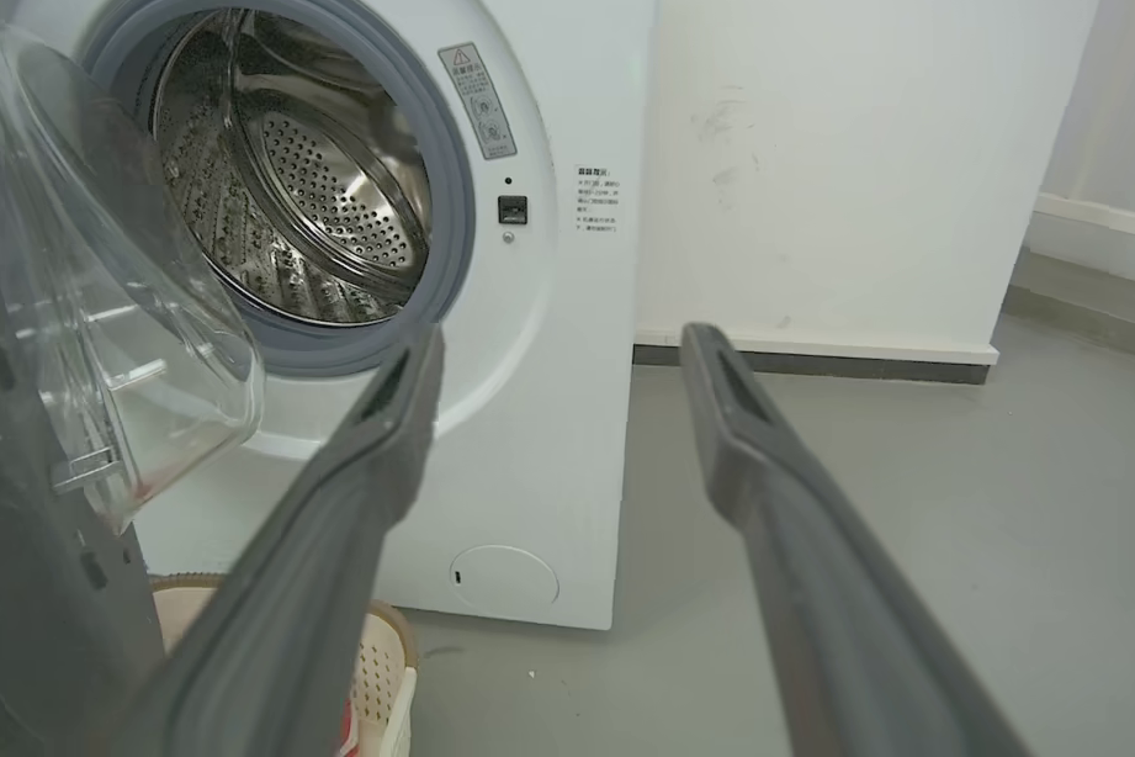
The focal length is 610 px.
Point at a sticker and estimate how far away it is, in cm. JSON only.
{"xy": [461, 58], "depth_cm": 42.8}
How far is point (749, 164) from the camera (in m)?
1.007
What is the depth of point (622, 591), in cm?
73.4
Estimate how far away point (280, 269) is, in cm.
84.5
